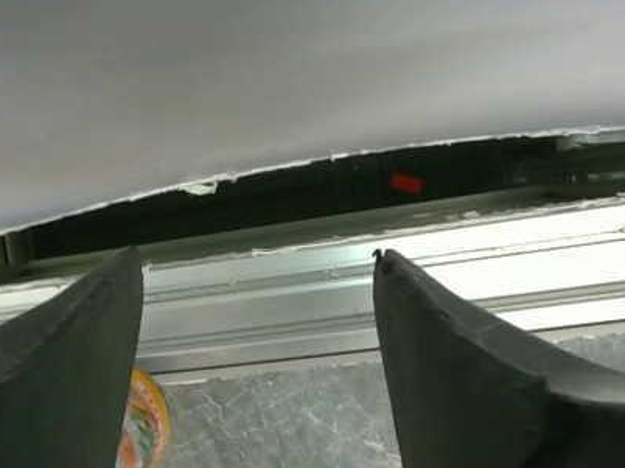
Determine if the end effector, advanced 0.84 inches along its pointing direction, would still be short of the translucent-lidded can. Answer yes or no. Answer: no
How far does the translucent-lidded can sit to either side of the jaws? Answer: 2.0 inches to the left
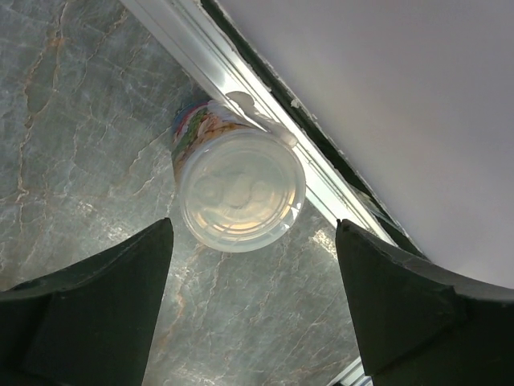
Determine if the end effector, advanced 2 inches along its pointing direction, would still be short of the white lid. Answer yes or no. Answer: no
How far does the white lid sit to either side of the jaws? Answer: 0.2 inches to the left
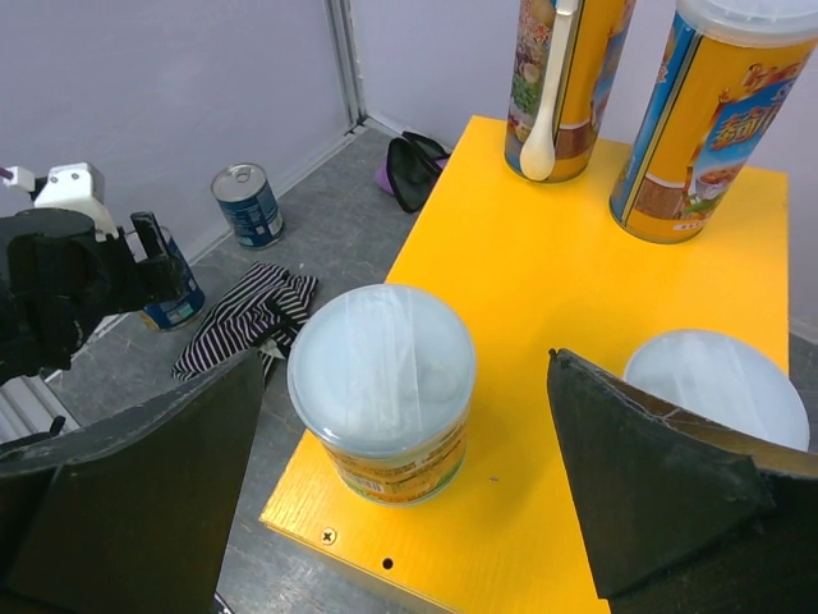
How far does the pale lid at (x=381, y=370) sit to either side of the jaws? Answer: 0.3 inches to the left
